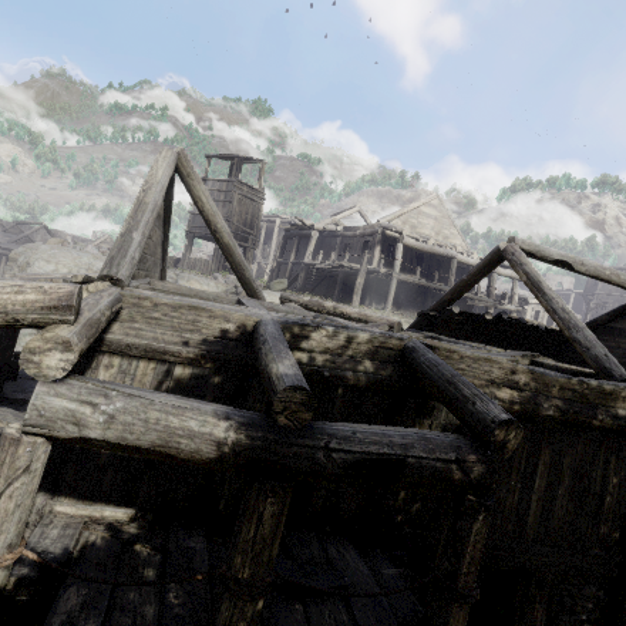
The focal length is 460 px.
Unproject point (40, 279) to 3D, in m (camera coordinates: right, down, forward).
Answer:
(-4.77, -0.58, 7.77)

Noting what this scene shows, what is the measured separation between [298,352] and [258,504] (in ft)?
8.65

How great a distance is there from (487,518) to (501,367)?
3204 mm

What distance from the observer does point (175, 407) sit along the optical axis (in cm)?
411

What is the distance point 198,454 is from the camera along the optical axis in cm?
404

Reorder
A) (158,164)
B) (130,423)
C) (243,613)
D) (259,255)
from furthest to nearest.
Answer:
(259,255), (158,164), (243,613), (130,423)

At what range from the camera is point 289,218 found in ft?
173

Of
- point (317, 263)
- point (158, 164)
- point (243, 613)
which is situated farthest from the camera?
point (317, 263)

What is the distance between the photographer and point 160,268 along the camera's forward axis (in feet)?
43.8

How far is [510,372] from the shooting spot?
7.53 m

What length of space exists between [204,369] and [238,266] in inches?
251

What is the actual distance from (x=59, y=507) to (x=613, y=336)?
1543 cm

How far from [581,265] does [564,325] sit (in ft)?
13.1

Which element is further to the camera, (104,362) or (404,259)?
(404,259)

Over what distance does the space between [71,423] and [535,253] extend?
41.2 feet

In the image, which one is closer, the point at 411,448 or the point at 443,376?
the point at 411,448

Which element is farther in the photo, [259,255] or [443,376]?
[259,255]

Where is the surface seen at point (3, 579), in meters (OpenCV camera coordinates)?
(-2.65, 2.28, 3.74)

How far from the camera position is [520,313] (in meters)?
36.8

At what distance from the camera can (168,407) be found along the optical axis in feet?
13.4

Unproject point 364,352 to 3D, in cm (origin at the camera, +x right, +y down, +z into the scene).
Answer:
(76, 58, 681)

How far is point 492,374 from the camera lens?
7436mm

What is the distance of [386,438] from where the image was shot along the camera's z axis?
4.59m
